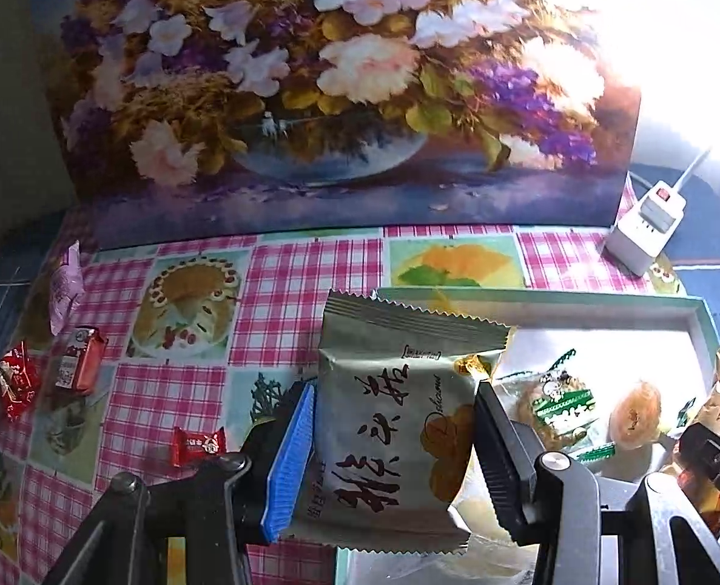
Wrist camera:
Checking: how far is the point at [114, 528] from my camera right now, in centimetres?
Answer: 5.1 cm.
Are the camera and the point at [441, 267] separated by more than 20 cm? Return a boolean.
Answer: True
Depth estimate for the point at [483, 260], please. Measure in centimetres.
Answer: 30.7 cm.
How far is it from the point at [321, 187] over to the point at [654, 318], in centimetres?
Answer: 31.5 cm.
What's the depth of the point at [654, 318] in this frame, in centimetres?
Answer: 24.2 cm.
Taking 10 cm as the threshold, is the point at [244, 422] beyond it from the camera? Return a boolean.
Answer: True
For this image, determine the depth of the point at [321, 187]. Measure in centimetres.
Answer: 32.2 cm.
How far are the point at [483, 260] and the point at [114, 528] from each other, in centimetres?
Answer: 30.8 cm.
